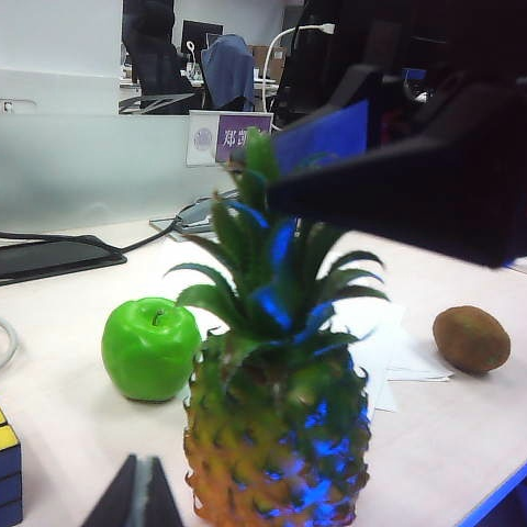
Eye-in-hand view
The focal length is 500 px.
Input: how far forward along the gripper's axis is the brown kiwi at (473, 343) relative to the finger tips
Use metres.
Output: Only counting the approach direction, the brown kiwi at (473, 343) is forward of the fingertip plane by 0.302 metres.
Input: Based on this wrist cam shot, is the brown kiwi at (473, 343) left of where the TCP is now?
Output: No
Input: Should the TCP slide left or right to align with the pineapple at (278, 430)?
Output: To line up with the pineapple at (278, 430), the gripper must shift right.
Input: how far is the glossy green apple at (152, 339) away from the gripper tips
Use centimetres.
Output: The separation between the fingertips and the glossy green apple at (152, 339) measures 27.1 centimetres.
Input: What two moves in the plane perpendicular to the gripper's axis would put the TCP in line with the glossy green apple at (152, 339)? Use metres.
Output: The alignment correction needed for the glossy green apple at (152, 339) in the end effector's frame is 0.022 metres to the left and 0.145 metres down.
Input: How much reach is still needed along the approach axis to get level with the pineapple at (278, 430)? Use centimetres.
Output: Looking down the gripper's axis, the fingertips are behind the pineapple at (278, 430) by 10.1 centimetres.
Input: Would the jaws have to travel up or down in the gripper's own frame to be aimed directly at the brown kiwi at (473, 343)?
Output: In the tool frame, the vertical direction toward the brown kiwi at (473, 343) is down.
